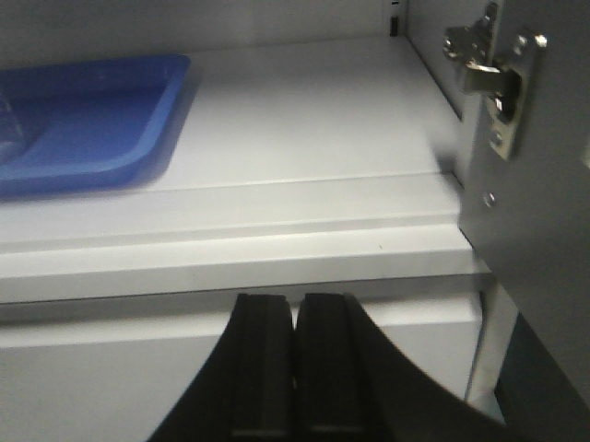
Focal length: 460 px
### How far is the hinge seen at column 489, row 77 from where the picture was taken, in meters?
approximately 0.206 m

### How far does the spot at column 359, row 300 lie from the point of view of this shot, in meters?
approximately 0.299 m

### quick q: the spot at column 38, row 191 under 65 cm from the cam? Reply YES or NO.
YES

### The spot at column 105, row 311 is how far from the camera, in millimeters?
approximately 304 mm

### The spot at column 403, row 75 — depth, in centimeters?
approximately 47.5 cm

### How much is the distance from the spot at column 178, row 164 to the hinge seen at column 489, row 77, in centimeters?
approximately 23.8 cm

